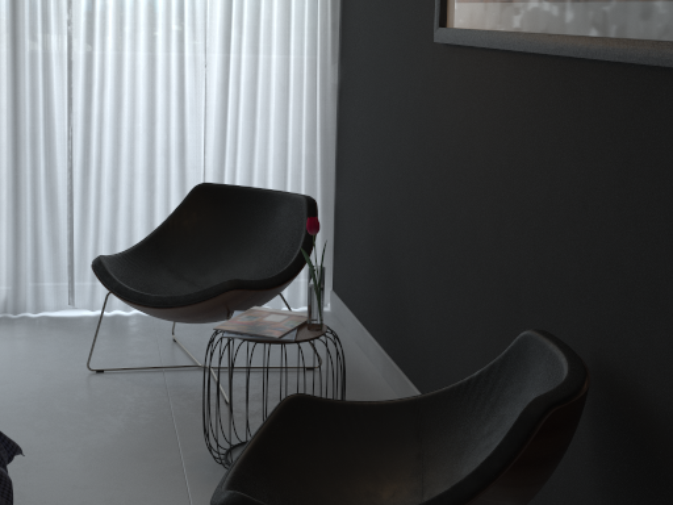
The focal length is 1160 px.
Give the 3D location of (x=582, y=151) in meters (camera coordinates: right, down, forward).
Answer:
(0.59, -0.24, 2.76)

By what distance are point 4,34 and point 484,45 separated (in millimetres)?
2634

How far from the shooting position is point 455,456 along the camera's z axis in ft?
9.22

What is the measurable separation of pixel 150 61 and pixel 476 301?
90.8 inches

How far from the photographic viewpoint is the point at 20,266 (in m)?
5.28

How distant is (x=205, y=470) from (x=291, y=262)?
3.40ft

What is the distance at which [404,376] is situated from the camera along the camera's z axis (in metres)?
4.34

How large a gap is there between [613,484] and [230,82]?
10.5ft

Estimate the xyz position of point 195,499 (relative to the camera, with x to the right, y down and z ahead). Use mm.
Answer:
(-414, 719, 3448)

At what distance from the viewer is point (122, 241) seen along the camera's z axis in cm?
539

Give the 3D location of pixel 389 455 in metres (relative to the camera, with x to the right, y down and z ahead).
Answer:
(0.13, 0.50, 2.89)

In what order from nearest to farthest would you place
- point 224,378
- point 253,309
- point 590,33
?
point 590,33, point 253,309, point 224,378

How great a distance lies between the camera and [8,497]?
2353 mm

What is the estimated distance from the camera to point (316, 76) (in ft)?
17.5

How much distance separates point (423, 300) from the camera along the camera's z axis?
13.4 ft

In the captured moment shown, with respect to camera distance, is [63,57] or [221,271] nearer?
[221,271]

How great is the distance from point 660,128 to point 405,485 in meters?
1.04

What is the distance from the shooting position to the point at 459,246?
3690 mm

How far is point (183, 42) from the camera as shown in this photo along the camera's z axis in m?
5.19

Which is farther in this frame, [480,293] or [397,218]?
[397,218]

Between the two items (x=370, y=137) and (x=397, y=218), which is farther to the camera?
(x=370, y=137)

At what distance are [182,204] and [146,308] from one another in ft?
2.45

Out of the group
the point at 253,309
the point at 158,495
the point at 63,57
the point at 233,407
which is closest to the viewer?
the point at 158,495
